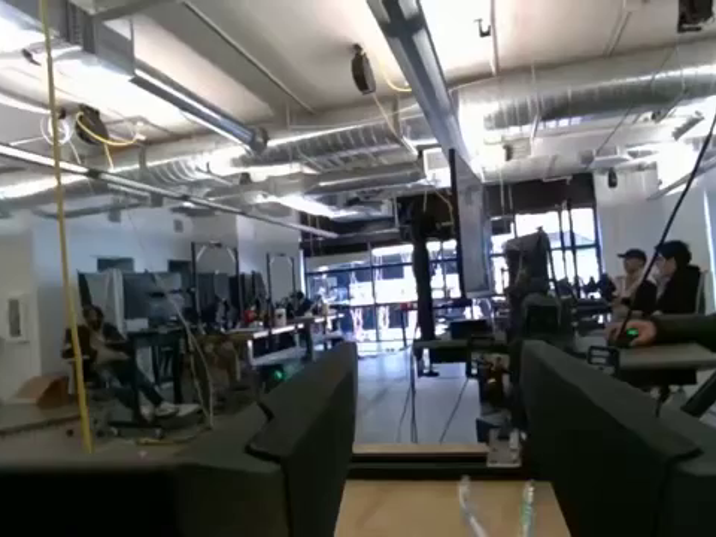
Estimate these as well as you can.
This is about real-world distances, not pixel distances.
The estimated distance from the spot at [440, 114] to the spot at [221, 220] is 289cm.
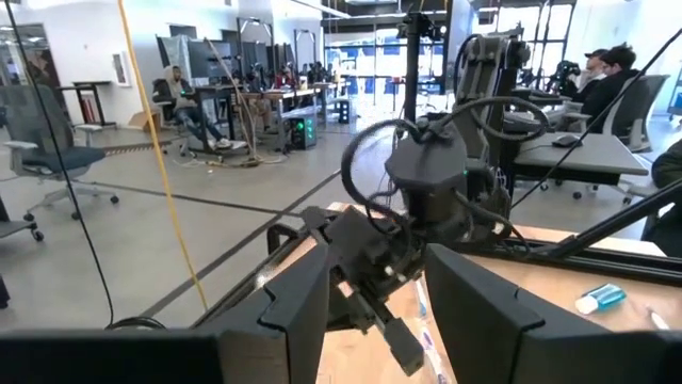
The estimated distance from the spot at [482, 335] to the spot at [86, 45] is 669cm.
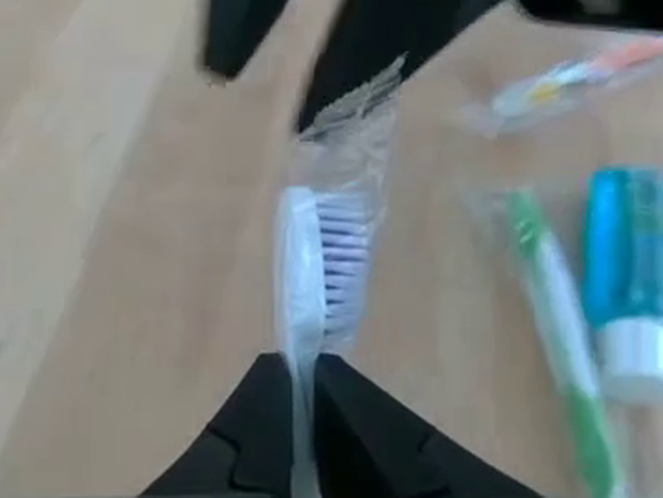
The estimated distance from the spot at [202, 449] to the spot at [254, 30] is 8cm.
